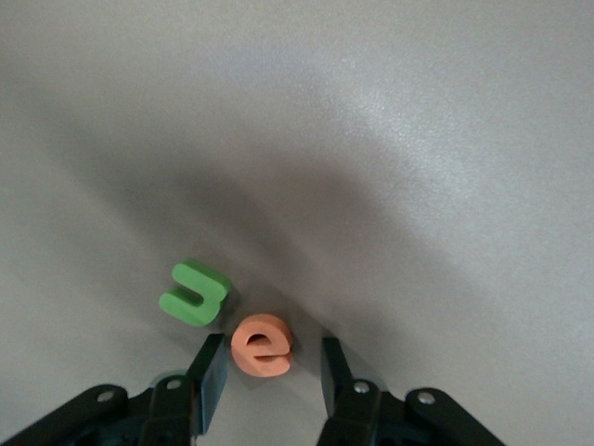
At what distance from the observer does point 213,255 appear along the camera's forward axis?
15.1 centimetres

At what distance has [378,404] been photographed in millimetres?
110

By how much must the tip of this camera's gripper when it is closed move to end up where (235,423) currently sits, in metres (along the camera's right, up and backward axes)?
(-0.019, -0.033, -0.002)

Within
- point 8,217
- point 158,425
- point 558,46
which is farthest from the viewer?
point 8,217

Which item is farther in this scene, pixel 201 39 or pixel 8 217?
pixel 8 217

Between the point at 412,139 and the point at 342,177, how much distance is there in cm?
3.0

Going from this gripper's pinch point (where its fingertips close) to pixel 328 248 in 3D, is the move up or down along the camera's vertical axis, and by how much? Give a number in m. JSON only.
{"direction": "up", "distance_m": 0.050}

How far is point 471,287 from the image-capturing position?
0.145 metres

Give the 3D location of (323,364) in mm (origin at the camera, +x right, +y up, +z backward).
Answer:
(10, -57, -145)

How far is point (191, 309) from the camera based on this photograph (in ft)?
0.487

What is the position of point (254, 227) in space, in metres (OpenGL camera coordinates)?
(-0.018, -0.001, -0.147)

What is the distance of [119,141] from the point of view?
0.477 ft

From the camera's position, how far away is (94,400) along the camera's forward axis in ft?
0.345

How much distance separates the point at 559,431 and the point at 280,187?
0.158 meters

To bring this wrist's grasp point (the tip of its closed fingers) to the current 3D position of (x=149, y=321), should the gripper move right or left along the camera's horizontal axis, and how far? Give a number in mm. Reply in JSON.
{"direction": "left", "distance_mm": 56}

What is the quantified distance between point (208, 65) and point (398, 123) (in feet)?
0.249

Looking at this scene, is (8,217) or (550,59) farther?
(8,217)

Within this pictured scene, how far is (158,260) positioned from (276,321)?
5.7cm

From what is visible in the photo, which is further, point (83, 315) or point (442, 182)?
point (83, 315)

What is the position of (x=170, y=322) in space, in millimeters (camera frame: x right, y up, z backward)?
(-57, -44, -159)

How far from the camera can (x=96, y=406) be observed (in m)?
0.103

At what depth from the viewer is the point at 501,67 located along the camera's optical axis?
129 millimetres

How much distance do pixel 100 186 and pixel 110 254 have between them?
29mm

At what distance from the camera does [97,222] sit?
0.501ft

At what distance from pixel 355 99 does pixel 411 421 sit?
109 mm

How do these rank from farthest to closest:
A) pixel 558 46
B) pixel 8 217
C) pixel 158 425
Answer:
pixel 8 217
pixel 558 46
pixel 158 425

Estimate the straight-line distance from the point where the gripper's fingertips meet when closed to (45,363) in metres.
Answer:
0.110
